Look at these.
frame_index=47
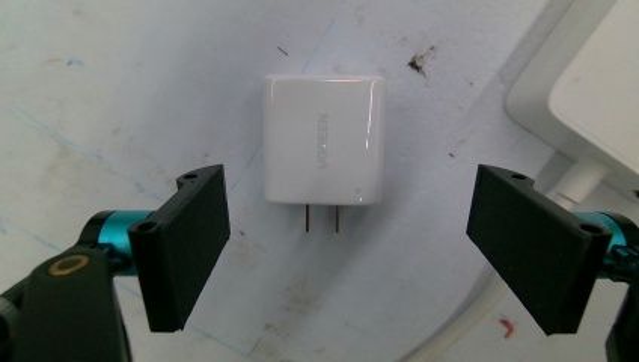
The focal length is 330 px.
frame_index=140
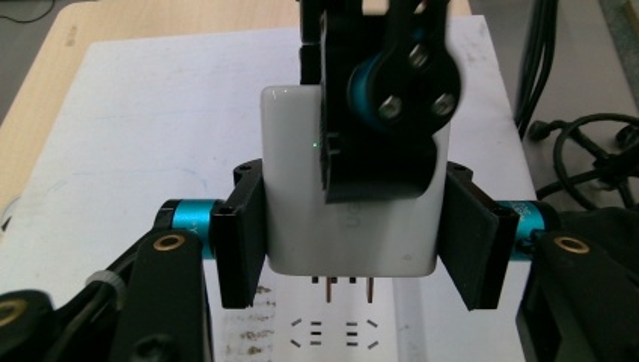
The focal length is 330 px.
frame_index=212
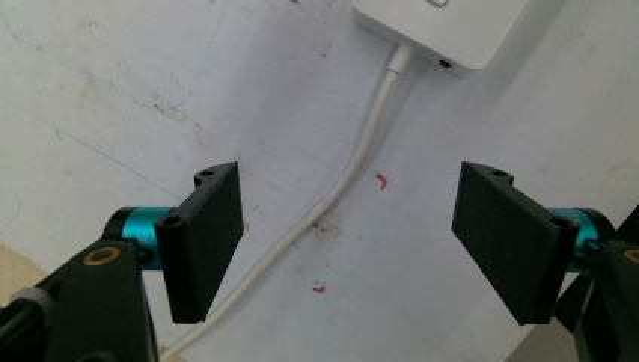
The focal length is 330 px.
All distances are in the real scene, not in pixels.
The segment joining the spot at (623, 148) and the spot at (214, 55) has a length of 27 centimetres.
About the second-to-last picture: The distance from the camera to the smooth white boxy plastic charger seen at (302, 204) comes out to 9 centimetres.
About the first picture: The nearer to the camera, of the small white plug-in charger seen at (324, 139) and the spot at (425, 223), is the small white plug-in charger seen at (324, 139).
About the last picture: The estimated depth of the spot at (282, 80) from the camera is 23 centimetres.
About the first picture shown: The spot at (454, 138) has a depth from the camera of 15 centimetres.
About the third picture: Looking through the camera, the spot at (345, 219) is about 24 centimetres away.
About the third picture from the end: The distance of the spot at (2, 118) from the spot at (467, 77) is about 21 centimetres.
